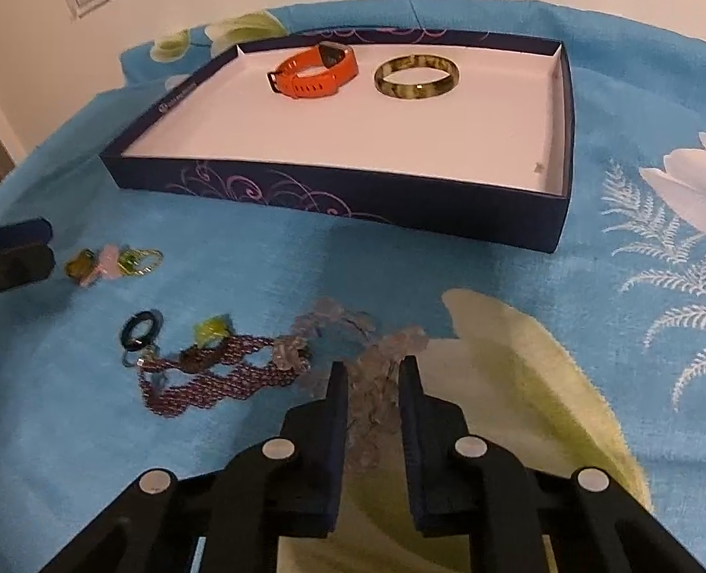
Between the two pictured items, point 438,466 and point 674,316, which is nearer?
point 438,466

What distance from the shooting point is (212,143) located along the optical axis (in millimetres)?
265

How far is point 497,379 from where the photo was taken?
127mm

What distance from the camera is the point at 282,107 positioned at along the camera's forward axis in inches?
10.77

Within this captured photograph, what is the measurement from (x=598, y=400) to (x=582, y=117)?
18.7 centimetres

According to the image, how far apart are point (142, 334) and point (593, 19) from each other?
1.319 feet

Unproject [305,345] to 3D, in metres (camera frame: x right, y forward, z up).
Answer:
(-0.018, 0.151, -0.022)

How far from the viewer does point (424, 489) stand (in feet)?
0.229

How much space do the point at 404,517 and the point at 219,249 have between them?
0.150 metres

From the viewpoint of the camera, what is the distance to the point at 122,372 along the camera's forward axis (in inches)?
6.26

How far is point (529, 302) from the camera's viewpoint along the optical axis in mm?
143

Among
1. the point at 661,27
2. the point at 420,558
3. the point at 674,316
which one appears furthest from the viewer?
the point at 661,27

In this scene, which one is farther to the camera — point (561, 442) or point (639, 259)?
point (639, 259)

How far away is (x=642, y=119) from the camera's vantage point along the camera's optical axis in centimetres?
20.1

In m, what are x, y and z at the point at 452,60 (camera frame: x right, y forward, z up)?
(0.075, 0.266, 0.173)

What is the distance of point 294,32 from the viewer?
0.364 m

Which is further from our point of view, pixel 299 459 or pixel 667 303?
pixel 667 303

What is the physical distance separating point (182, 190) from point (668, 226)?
27.4cm

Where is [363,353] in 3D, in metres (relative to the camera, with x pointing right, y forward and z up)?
(0.004, 0.145, -0.025)

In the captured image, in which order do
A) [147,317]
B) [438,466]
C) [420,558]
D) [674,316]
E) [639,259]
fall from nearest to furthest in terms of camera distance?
[438,466] < [420,558] < [674,316] < [639,259] < [147,317]

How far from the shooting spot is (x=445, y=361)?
136 millimetres

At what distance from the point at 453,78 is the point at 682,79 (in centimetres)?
22.2

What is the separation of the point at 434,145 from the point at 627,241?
116 mm
